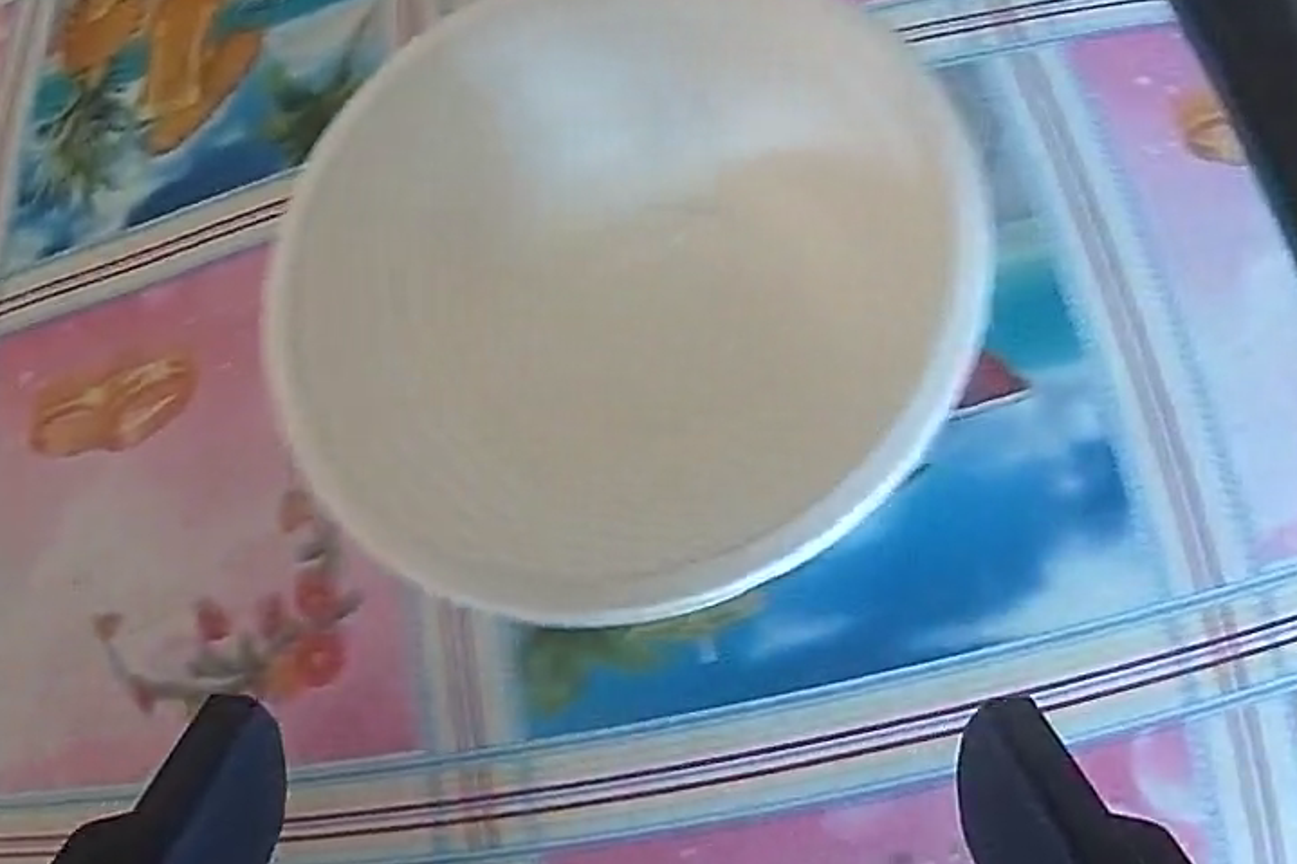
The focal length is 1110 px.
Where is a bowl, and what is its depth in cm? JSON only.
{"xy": [635, 273], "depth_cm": 23.1}
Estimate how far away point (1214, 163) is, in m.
0.210
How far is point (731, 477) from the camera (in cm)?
20.7
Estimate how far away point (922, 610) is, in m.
0.195
